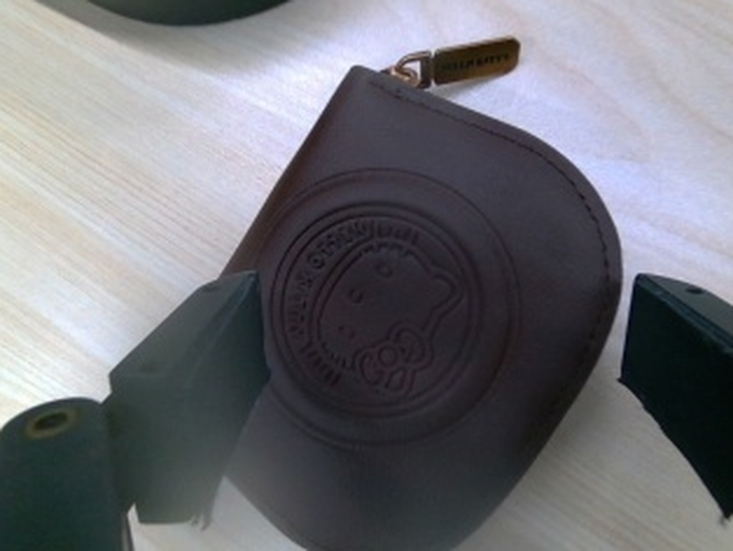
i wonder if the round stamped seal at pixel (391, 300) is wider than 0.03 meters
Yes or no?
Yes.
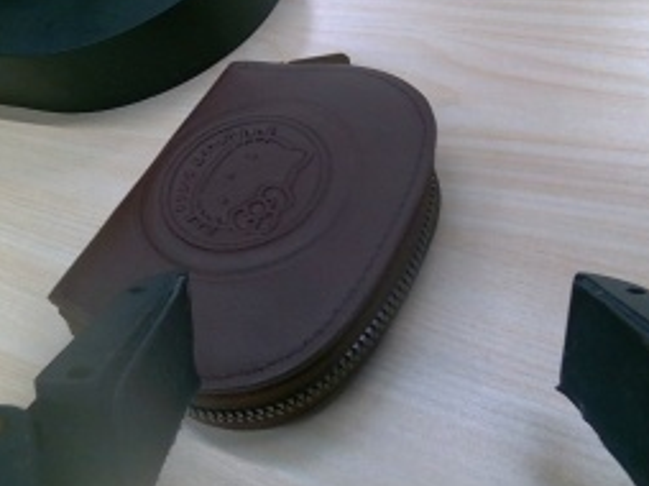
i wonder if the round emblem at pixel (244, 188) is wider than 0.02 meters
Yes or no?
Yes.
